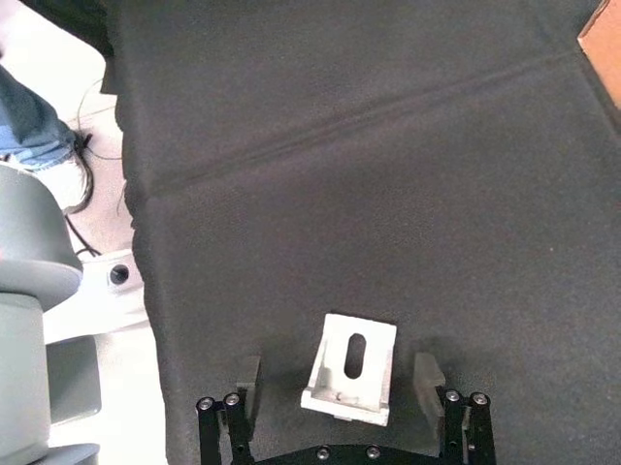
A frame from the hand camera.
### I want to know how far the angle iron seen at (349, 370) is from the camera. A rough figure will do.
Around 19 centimeters

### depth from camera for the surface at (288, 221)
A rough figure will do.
Around 21 centimeters

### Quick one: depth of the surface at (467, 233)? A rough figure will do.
Around 20 centimeters

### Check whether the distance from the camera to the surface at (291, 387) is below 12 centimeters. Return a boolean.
False

